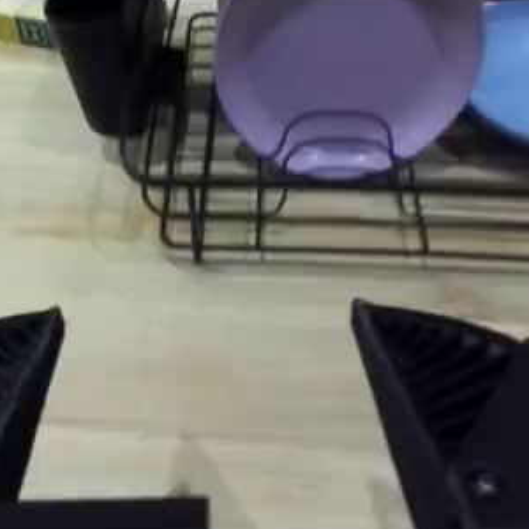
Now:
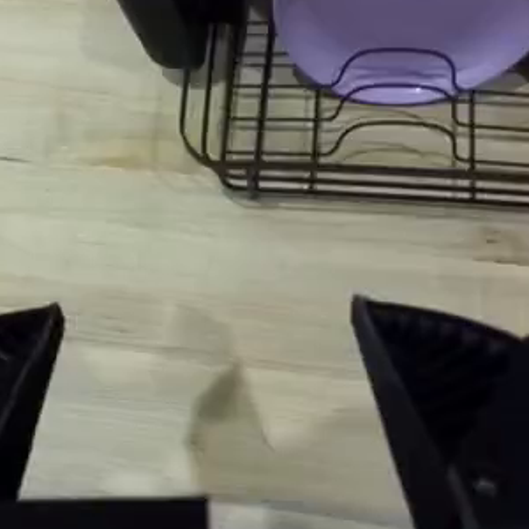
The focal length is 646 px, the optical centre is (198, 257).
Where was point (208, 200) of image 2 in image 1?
[149, 266]
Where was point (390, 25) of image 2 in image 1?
[324, 93]
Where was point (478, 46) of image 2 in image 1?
[411, 112]
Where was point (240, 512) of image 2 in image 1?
out of view
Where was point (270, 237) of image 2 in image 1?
[216, 299]
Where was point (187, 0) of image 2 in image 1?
[129, 51]
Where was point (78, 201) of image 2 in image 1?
[3, 270]
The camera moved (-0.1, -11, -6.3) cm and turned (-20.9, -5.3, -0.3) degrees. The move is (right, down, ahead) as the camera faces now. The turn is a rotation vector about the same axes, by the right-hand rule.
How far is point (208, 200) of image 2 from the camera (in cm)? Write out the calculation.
Same point in image 1: (149, 266)
Lens distortion: small
With the camera's turn undone = (149, 266) rotated by (20.9, 5.3, 0.3) degrees = (209, 21)
Disparity in y = 21 - 200 = -179 px
Pixels from centre = 21 - 257 = -236 px
Depth = (focal length * move down - pixels from centre * move ahead) / disparity = (646 * (-11) - (-236) * (-6.3)) / (-179) = (-7106 - 1486.8) / (-179) = -8592.8 / (-179) = 48.0 cm
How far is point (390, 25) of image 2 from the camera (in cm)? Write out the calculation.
Same point in image 1: (324, 93)
Lens distortion: small
With the camera's turn undone = (324, 93) rotated by (20.9, 5.3, 0.3) degrees = (420, -206)
Disparity in y = -206 - 25 = -231 px
Pixels from centre = -206 - 257 = -463 px
Depth = (focal length * move down - pixels from centre * move ahead) / disparity = (646 * (-11) - (-463) * (-6.3)) / (-231) = (-7106 - 2916.9) / (-231) = -10022.9 / (-231) = 43.4 cm
